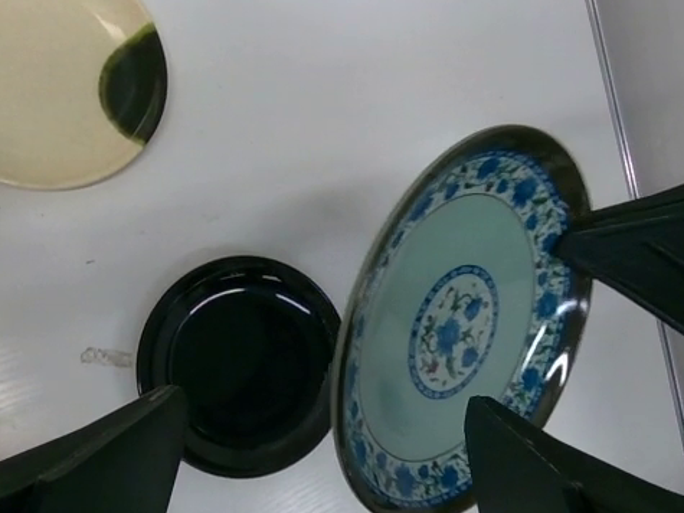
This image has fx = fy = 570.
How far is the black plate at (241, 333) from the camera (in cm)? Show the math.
True size ≈ 14.6 cm
Opposite edges: (225, 474), (246, 256)
Apparent size = sqrt((246 - 225)^2 + (474 - 256)^2) = 219 px
Distance = focal length * true size / apparent size = 570 * 14.6 / 219 = 38.0 cm
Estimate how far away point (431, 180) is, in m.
0.17
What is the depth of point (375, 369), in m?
0.20
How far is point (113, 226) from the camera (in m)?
0.36
